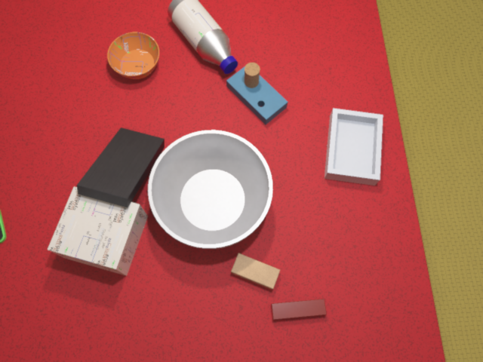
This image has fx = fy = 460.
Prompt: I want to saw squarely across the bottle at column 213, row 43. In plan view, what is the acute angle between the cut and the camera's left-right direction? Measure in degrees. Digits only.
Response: 37

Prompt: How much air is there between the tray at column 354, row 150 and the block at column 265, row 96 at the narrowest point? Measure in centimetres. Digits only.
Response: 7.6

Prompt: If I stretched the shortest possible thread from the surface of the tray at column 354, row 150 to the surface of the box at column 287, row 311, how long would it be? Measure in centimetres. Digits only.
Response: 19.5

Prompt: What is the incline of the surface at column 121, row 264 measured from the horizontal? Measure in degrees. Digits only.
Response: 89

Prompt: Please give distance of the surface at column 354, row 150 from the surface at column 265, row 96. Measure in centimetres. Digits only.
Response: 17.7

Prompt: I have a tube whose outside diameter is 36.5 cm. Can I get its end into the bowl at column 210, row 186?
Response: no

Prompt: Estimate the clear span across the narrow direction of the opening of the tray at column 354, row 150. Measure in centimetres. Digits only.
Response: 6.7

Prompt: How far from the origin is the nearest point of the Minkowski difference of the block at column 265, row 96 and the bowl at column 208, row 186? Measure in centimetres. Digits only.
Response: 7.7

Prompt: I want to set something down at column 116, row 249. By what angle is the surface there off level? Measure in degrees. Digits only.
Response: 0

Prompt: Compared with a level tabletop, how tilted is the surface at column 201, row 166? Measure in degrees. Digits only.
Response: 41

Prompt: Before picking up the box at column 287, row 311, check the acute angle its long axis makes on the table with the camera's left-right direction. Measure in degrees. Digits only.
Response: 5

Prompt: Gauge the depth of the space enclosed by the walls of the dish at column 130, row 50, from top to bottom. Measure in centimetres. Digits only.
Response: 3.1

